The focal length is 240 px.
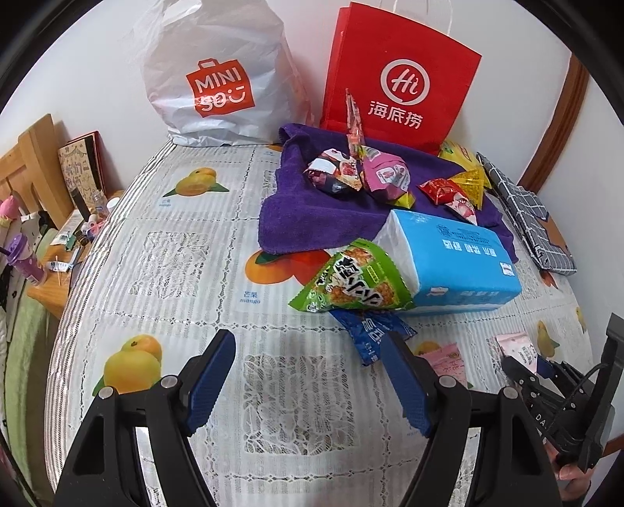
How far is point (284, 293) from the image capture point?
0.20 meters

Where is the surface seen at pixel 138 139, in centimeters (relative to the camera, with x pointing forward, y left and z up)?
(41.3, 41.8, 32.3)

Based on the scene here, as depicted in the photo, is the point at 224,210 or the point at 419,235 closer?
the point at 419,235

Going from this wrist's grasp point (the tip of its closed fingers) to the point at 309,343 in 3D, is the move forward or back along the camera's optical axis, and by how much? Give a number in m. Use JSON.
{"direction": "forward", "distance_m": 0.049}

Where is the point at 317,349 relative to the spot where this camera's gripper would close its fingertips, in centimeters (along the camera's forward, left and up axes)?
(4.6, -0.8, -2.5)

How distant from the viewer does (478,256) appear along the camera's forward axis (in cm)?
18.4

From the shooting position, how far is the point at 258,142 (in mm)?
346

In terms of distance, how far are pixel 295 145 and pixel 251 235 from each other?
141 mm

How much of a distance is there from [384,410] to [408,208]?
235 mm

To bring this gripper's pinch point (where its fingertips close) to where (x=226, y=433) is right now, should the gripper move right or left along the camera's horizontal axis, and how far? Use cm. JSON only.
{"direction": "left", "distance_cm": 5.4}

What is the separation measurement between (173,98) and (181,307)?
0.32 meters

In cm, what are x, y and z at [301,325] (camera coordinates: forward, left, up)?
(18.7, 0.5, -4.3)

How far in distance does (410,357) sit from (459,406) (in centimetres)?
3.2

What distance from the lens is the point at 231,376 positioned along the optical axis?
154mm

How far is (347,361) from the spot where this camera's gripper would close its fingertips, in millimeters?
64

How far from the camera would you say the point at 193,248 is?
0.21 m

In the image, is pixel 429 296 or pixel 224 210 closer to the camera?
pixel 429 296

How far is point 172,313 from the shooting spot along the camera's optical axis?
174 millimetres

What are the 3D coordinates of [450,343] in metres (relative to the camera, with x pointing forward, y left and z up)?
(0.194, -0.137, -0.070)

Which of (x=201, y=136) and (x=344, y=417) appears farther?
(x=201, y=136)

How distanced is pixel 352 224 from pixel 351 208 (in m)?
0.06

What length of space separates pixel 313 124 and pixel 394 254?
352 millimetres

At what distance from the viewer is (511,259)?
0.28 meters

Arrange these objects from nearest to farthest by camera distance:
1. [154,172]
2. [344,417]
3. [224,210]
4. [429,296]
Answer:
[344,417] < [429,296] < [224,210] < [154,172]

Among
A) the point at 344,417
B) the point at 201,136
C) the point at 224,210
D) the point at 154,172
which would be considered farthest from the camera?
the point at 201,136

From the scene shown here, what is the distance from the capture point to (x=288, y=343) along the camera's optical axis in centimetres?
17.7

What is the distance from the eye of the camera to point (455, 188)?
0.30 meters
